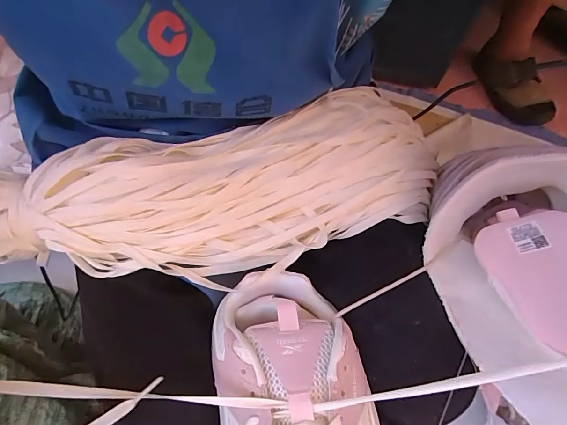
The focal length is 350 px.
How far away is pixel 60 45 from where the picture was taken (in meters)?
0.22

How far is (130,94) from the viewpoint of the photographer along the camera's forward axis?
0.26m

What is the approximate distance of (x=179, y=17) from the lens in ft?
0.71

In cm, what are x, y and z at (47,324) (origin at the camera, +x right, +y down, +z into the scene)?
(-43.2, 20.6, 62.6)

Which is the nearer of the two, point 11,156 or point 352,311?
point 352,311

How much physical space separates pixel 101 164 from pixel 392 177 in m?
0.25

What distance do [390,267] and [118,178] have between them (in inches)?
9.23

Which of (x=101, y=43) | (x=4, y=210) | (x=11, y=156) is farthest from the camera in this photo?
(x=11, y=156)

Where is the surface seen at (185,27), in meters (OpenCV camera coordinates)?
(-0.063, -0.118, 0.221)

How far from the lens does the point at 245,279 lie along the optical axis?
306 millimetres

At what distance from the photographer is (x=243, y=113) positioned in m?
0.29

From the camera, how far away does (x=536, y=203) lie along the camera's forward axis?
0.40m

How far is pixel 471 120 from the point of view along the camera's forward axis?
0.82 meters

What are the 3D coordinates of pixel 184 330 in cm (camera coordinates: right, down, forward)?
(-8.5, 10.2, 29.9)

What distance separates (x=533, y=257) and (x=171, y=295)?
1.087ft

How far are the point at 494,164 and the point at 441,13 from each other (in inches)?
28.33

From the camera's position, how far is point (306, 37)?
255 mm

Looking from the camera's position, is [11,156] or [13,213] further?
[11,156]

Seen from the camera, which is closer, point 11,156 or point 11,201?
point 11,201

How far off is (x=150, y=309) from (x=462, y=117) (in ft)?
2.69

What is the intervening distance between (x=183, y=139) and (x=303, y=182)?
4.40 inches

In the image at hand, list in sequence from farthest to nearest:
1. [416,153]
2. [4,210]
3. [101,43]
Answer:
1. [416,153]
2. [4,210]
3. [101,43]

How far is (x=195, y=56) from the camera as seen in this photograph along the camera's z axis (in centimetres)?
23.3
